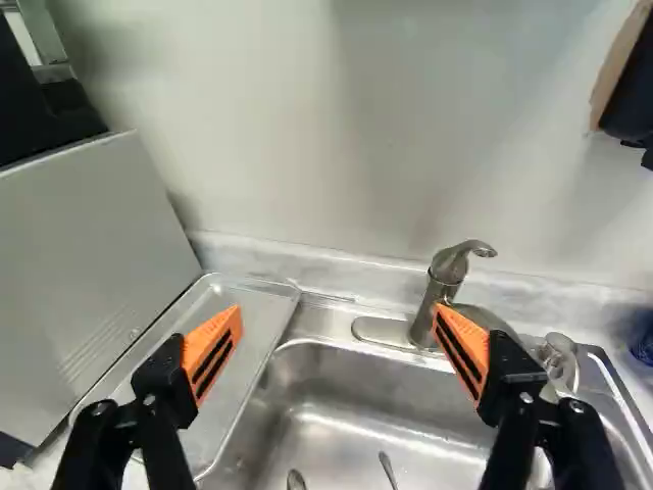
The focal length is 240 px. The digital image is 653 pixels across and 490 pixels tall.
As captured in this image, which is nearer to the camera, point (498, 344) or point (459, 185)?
point (498, 344)

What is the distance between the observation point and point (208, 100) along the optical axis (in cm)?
38.2

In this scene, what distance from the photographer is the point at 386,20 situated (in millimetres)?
280

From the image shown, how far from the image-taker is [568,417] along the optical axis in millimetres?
96

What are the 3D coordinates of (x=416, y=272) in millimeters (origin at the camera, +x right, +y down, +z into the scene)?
(152, 29, 462)

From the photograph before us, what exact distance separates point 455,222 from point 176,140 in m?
0.516

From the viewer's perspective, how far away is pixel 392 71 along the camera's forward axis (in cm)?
30.8

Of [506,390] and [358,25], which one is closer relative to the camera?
[506,390]

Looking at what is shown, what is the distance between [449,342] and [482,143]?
30.4 cm

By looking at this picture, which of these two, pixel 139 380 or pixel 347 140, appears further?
pixel 347 140

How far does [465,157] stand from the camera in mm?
348

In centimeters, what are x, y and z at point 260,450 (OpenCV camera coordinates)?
(-13.5, 34.2, 42.7)

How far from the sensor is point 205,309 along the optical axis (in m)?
0.503

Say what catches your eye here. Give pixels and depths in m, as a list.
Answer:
- shallow metal tray [251, 373]: 0.397 m

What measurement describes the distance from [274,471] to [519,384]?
52.6 centimetres

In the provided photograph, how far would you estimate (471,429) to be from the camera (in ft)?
1.488

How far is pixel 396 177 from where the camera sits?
0.387 m

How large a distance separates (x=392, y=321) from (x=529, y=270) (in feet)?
0.849
